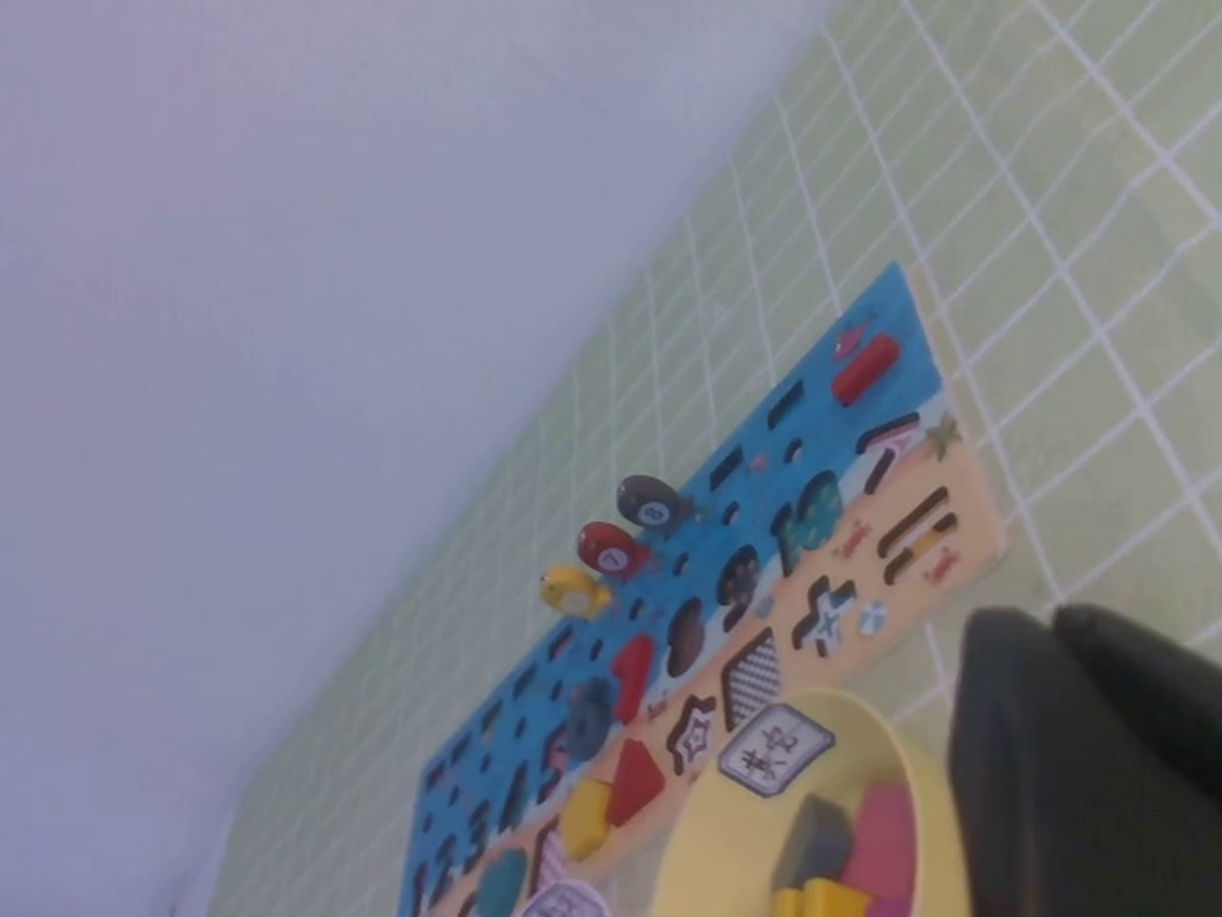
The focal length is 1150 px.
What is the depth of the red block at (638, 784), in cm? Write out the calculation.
Real span ≈ 3.0 cm
Endpoints: (630, 818), (647, 749)
Apparent span = sqrt((647 - 630)^2 + (818 - 749)^2) = 71 px
Distance = focal length * real span / apparent span = 1150 * 3.0 / 71 = 48.6 cm
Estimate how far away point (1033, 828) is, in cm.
7.6
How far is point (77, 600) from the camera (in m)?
0.981
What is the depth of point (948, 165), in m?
0.502
